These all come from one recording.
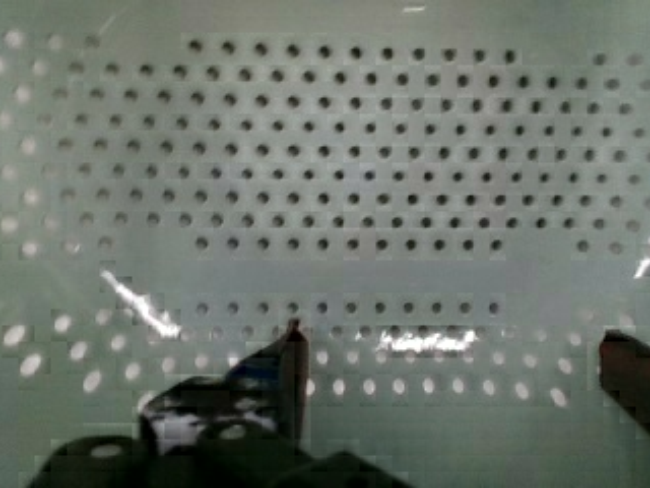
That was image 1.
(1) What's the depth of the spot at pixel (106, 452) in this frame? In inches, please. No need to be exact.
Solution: 4 inches.
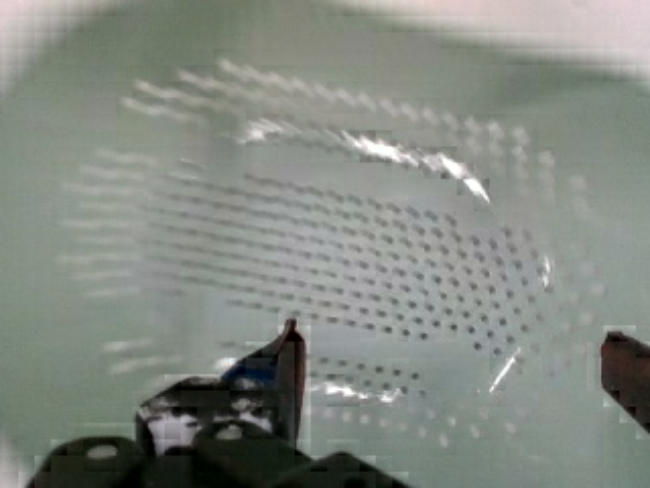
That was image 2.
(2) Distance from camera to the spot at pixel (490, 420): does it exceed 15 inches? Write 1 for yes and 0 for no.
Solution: 0
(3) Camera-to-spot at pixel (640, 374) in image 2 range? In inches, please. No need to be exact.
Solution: 6 inches.
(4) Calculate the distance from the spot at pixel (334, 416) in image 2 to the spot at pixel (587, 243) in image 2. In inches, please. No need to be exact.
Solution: 5 inches.
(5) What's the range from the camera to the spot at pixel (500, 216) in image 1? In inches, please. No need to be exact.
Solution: 7 inches.
